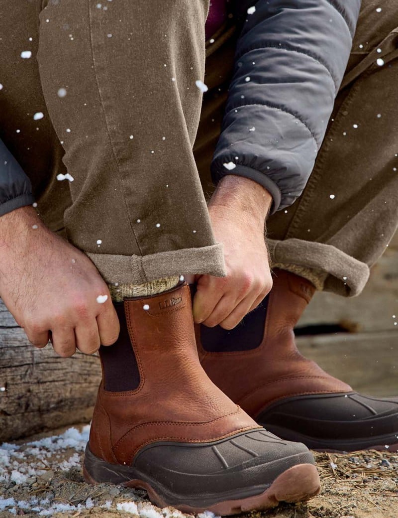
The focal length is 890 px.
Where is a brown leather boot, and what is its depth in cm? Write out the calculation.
Pixel: (183, 423)
Edges: (113, 346), (264, 508)
Size in the image = sqrt((264 - 113)^2 + (508 - 346)^2) = 221 px
Real size: about 27.0 cm
Depth = focal length * real size / size in the image = 890 * 27.0 / 221 = 108.7 cm
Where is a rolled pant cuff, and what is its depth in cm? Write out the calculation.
Pixel: (160, 264)
Edges: (97, 269), (223, 260)
Size in the image = sqrt((223 - 97)^2 + (269 - 260)^2) = 126 px
Real size: about 14.7 cm
Depth = focal length * real size / size in the image = 890 * 14.7 / 126 = 103.8 cm
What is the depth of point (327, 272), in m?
1.362
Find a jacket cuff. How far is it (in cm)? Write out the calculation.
Pixel: (255, 179)
Edges: (213, 166), (281, 195)
Size in the image = sqrt((281 - 213)^2 + (195 - 166)^2) = 74 px
Real size: about 9.4 cm
Depth = focal length * real size / size in the image = 890 * 9.4 / 74 = 113.1 cm
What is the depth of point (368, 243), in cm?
138.4
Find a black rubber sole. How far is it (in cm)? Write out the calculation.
Pixel: (220, 503)
Edges: (85, 480), (315, 494)
Size in the image = sqrt((315 - 85)^2 + (494 - 480)^2) = 230 px
Real size: about 26.8 cm
Depth = focal length * real size / size in the image = 890 * 26.8 / 230 = 103.7 cm
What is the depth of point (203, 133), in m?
1.387
